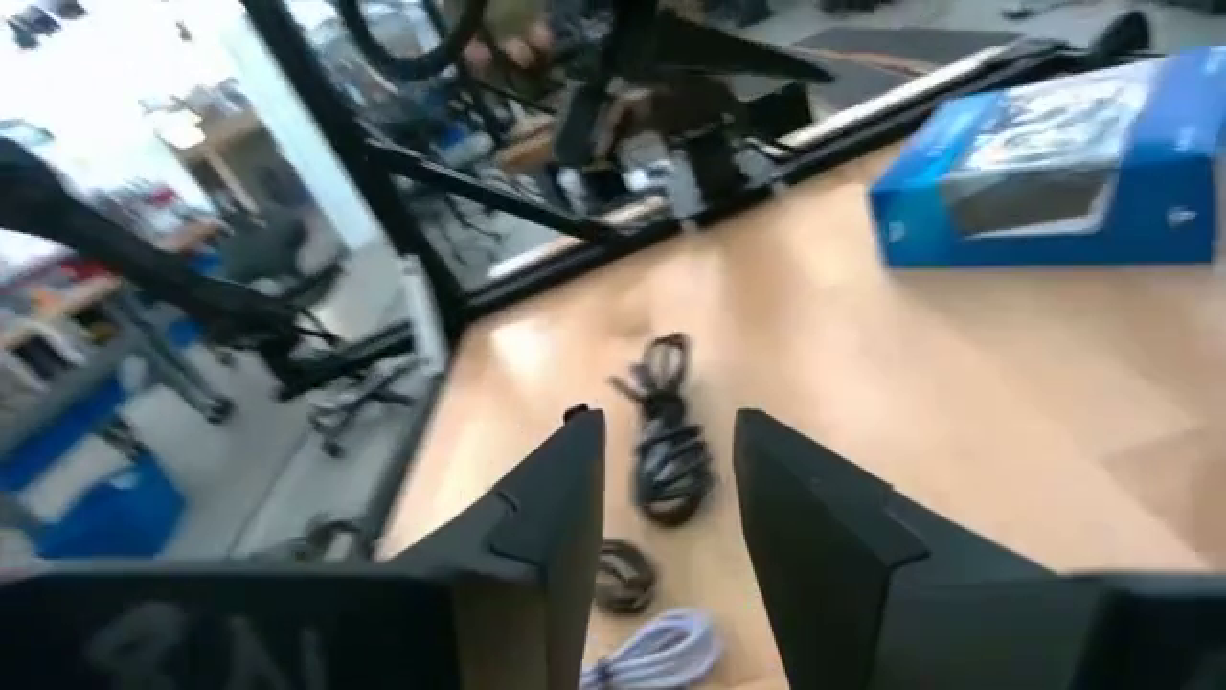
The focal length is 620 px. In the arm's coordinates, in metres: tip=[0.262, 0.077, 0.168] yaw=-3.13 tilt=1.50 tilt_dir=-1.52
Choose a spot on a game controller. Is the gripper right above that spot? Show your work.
Game controller: pixel (1052, 177)
Spot straight below the gripper: below the picture
Offset right in the picture ≈ 0.230 m
Offset up in the picture ≈ 0.287 m
Picture right, in the arm's axes = (cos(yaw), sin(yaw)) = (cos(-3.13), sin(-3.13)) = (-1.000, -0.012)
Picture up, in the arm's axes = (-sin(yaw), cos(yaw)) = (0.012, -1.000)
Move = offset right × picture right + offset up × picture up = 0.230 × (-1.000, -0.012) + 0.287 × (0.012, -1.000) = (-0.227, -0.290) m
Target = tip + move = (0.262, 0.077) + (-0.227, -0.290) = (0.035, -0.213) m
Distance to move = √((-0.227)² + (-0.290)²) = 0.368 m
Lined up (within 0.02 m)? 0.368 ≥ 0.02, so no
